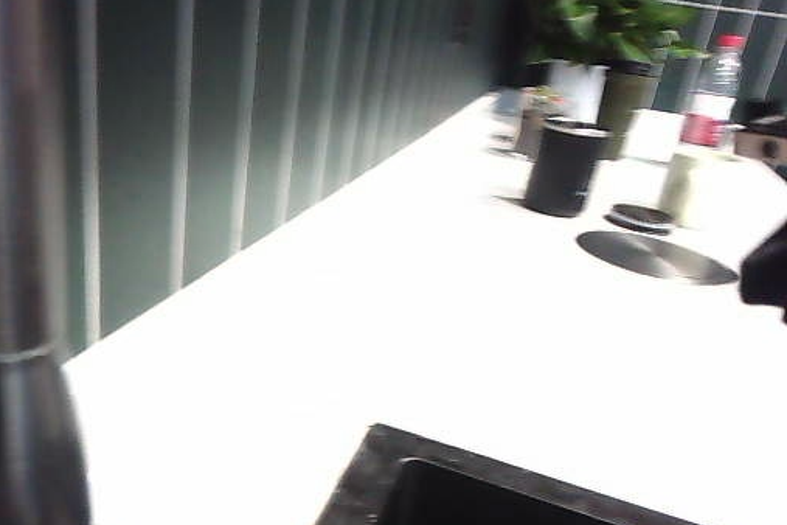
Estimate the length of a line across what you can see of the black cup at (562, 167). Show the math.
Actual span ≈ 7.3 cm
Endpoints: (534, 160), (594, 176)
Apparent span = √((594 − 534)² + (176 − 160)²) = 62 px
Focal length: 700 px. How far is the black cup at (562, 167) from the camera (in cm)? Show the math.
Distance = focal length × actual span ÷ apparent span = 700 × 7.3 ÷ 62 = 82.4 cm
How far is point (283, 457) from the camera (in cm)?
37.5
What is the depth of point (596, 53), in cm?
145.5
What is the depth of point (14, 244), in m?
0.142
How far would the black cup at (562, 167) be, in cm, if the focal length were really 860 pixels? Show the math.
Distance = focal length × actual span ÷ apparent span = 860 × 7.3 ÷ 62 = 101.3 cm
